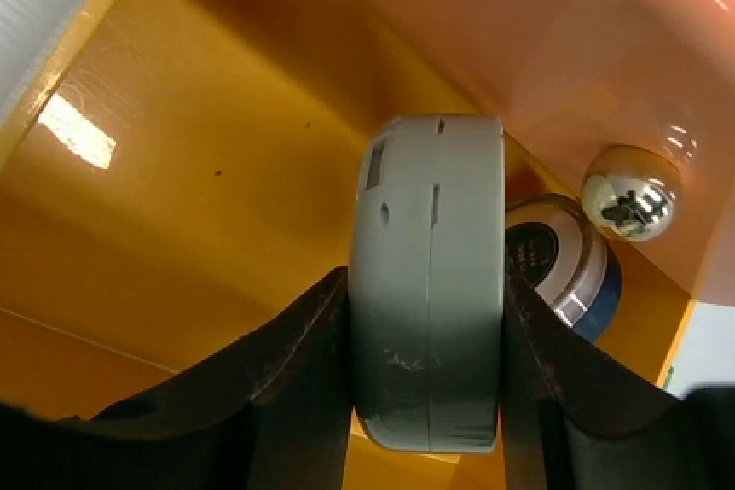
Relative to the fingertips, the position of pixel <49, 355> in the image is lower.
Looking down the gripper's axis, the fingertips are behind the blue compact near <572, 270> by 1.8 in.
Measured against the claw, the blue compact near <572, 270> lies right.
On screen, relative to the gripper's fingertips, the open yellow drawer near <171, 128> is higher.
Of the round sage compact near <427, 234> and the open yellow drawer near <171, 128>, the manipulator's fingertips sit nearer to the round sage compact.
